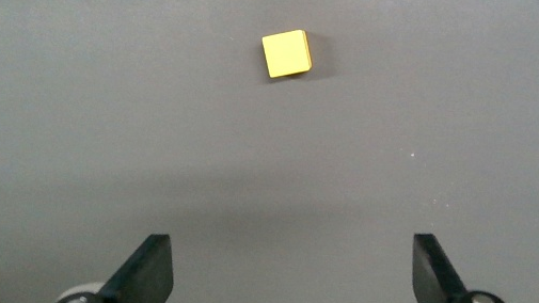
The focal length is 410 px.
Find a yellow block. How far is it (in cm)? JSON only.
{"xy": [288, 56], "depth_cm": 50.2}
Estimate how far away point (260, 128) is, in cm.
56.8
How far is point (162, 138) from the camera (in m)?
0.577
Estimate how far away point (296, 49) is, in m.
0.500
